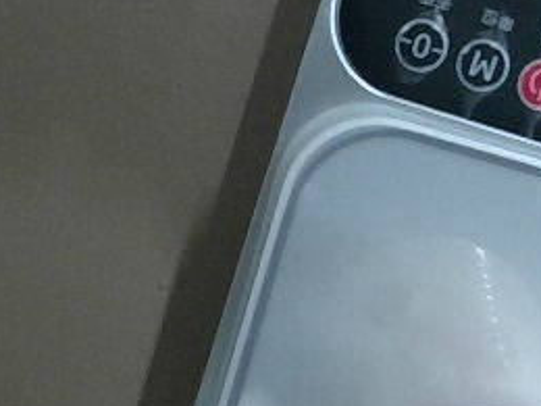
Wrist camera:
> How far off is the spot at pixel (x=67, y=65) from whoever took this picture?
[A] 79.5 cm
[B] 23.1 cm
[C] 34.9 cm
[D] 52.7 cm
B
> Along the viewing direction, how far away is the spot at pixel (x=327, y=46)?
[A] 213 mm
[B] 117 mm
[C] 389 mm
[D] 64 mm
A
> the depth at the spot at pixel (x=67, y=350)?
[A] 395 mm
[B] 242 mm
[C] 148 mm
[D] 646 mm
B
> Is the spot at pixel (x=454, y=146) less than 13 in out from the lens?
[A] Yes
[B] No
A
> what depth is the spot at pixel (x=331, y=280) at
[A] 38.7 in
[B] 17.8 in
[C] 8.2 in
C
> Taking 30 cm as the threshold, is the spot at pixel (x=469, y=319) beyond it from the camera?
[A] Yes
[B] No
B
